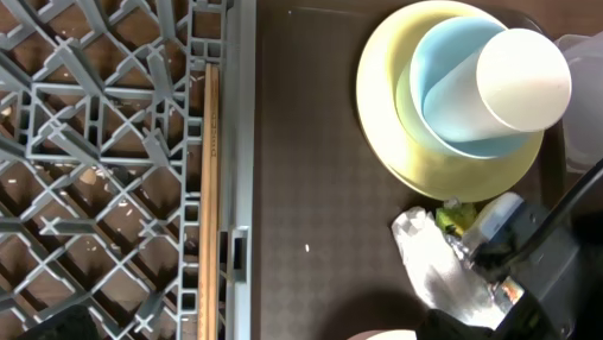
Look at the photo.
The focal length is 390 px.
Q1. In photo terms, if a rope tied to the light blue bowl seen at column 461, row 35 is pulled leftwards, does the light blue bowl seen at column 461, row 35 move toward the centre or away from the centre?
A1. toward the centre

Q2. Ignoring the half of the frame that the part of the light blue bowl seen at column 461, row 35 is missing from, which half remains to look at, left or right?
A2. right

